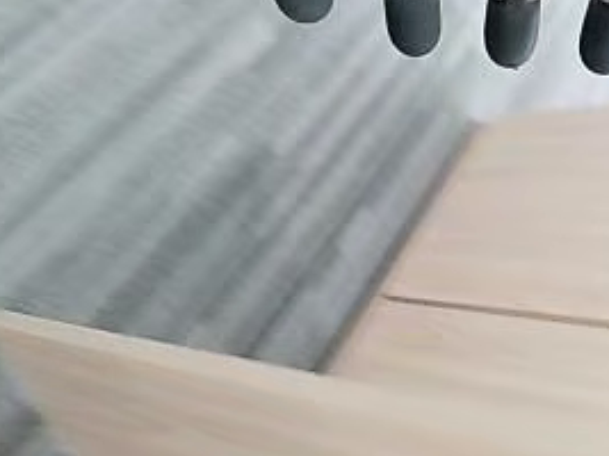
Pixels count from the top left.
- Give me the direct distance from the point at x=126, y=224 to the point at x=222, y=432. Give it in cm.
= 38.5
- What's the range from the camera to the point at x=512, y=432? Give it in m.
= 0.277
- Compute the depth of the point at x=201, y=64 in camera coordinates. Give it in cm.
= 81.9
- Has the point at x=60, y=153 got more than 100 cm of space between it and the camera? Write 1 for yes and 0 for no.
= 0
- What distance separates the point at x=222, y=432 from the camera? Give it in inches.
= 16.8
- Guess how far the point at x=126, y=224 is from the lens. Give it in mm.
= 769
